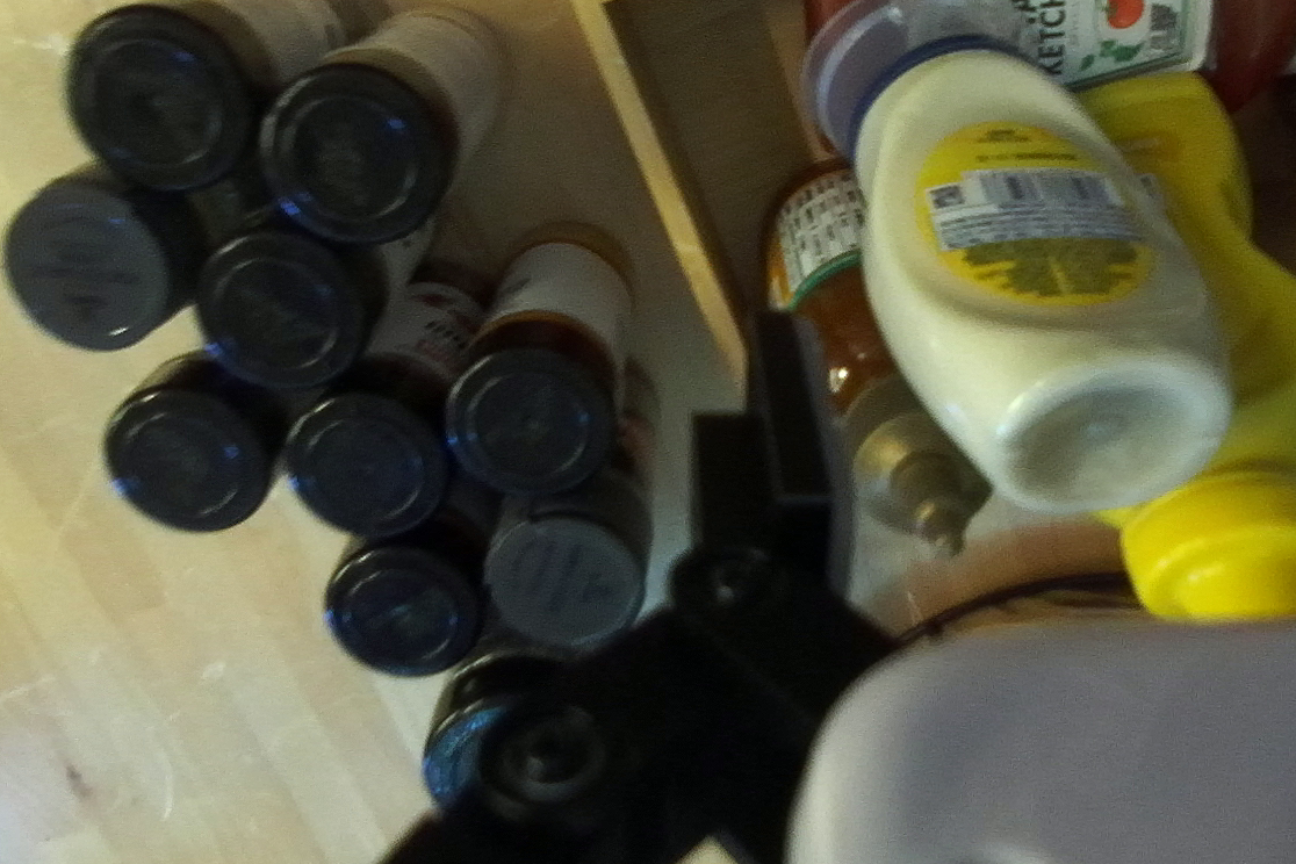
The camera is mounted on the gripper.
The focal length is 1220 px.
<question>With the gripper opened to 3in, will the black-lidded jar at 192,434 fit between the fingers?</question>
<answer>Yes.</answer>
